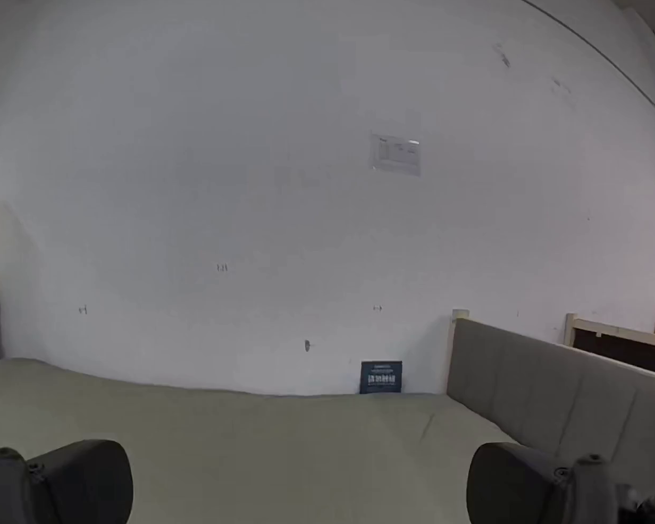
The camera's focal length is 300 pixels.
Q1. Of the two, point (76, 388) and point (555, 423), which is closest to the camera?
A1. Point (555, 423)

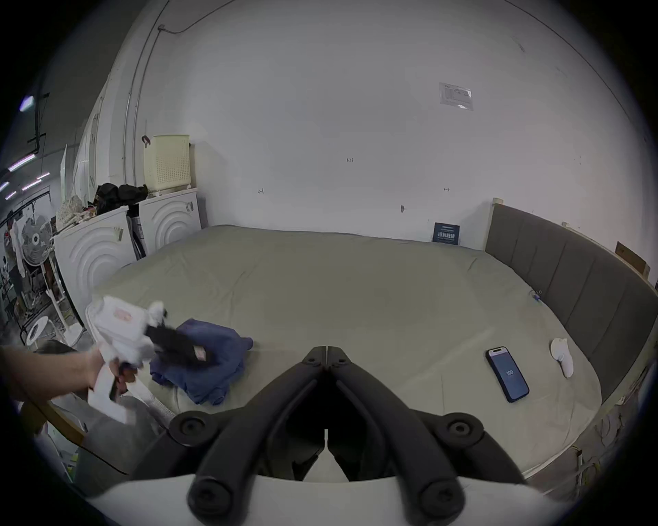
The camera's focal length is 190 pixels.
Q2. Of the two, point (364, 215) and point (212, 376), which is closest to the camera?
A2. Point (212, 376)

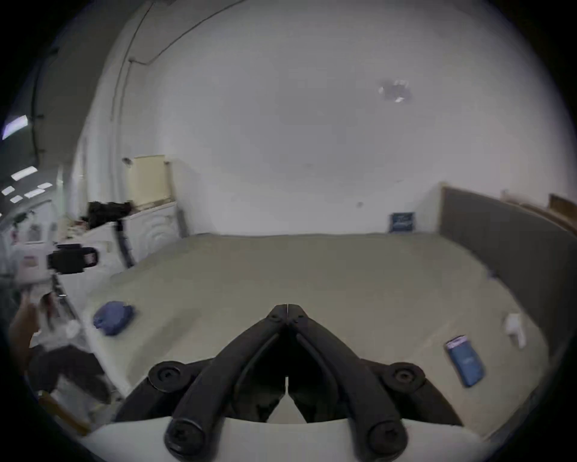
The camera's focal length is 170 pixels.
Q3. Of the two, point (398, 189) and point (236, 134), which is closest to the camera?
A3. Point (398, 189)

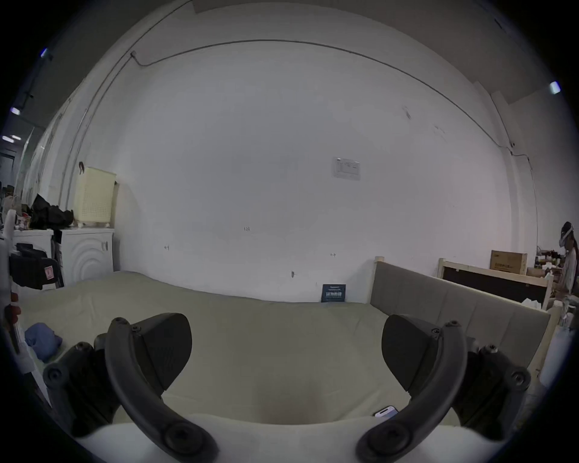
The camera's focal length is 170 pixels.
Q4. Of the two, point (405, 313) and point (282, 286), which is closest to the camera?
A4. Point (405, 313)

